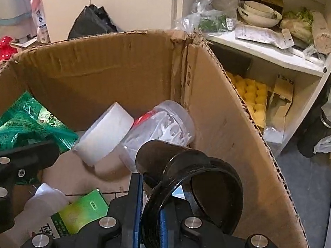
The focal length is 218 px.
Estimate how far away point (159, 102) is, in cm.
29.0
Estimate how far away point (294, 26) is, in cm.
53.3
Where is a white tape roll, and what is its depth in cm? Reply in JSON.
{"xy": [103, 138], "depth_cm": 22.3}
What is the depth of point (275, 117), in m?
0.817
